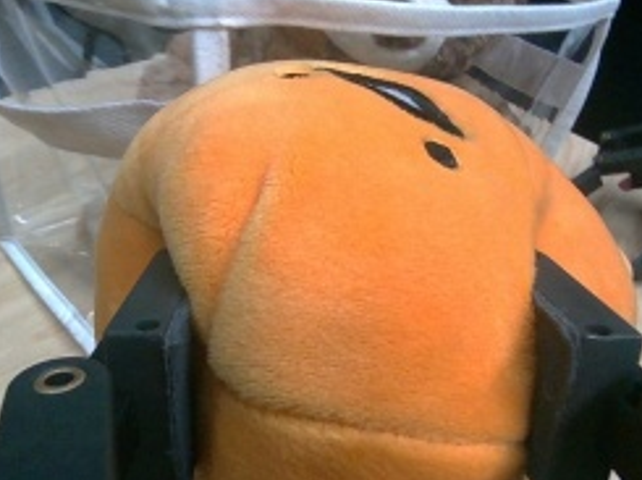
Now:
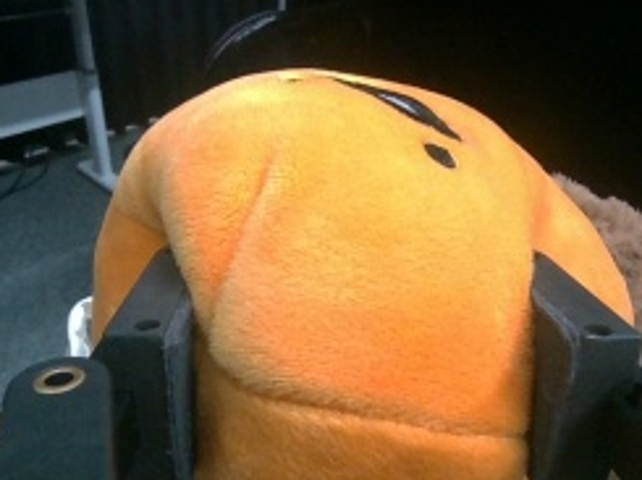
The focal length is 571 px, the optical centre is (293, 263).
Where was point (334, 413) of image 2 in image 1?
moved
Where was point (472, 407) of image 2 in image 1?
moved
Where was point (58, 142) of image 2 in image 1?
out of view
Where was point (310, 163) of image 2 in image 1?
moved
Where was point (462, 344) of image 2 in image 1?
moved
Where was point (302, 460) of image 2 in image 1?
moved
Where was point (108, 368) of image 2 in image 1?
on the gripper
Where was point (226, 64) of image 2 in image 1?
out of view
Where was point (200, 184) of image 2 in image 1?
moved
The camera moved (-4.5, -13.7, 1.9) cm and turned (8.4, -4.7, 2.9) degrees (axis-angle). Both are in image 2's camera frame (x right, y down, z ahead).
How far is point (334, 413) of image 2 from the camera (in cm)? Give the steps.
In image 1: it moved, so can't triangulate
Depth ≈ 7.2 cm
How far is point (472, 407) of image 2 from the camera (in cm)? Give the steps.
In image 1: it moved, so can't triangulate
Depth ≈ 7.6 cm
